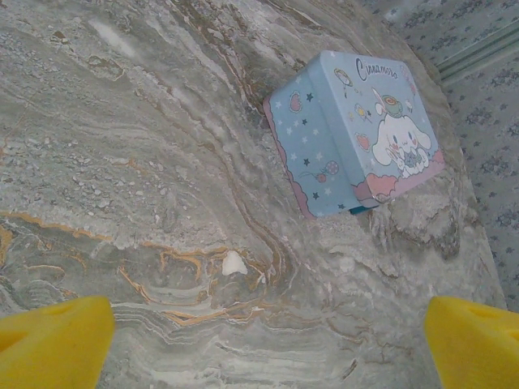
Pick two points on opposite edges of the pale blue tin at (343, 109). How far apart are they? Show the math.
True size ≈ 12.4 cm
Endpoints: (322, 53), (380, 203)
Size in the image = √((380 - 322)² + (203 - 53)²) = 161 px
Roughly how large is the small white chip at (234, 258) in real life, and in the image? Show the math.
True size ≈ 1.6 cm
Endpoints: (234, 250), (234, 272)
Size in the image = 272 - 250 = 22 px
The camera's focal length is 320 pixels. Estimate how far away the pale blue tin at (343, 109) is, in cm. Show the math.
Depth = focal length × true size / size in the image = 320 × 12.4 / 161 = 24.6 cm
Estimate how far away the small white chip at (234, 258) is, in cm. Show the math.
Depth = focal length × true size / size in the image = 320 × 1.6 / 22 = 23.3 cm
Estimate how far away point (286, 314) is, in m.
0.25
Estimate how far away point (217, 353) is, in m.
0.20
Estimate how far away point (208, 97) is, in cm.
25.9
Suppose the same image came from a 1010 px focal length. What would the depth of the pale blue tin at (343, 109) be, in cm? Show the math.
Depth = focal length × true size / size in the image = 1010 × 12.4 / 161 = 77.8 cm
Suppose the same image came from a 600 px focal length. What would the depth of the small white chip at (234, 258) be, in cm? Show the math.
Depth = focal length × true size / size in the image = 600 × 1.6 / 22 = 43.6 cm
